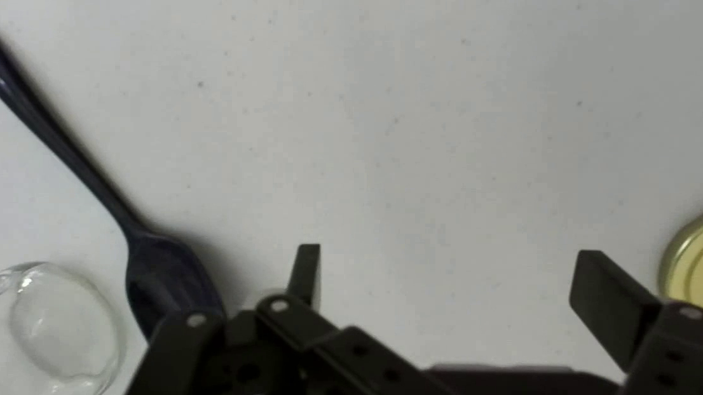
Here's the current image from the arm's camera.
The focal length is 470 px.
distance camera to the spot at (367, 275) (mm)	220
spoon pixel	(167, 271)
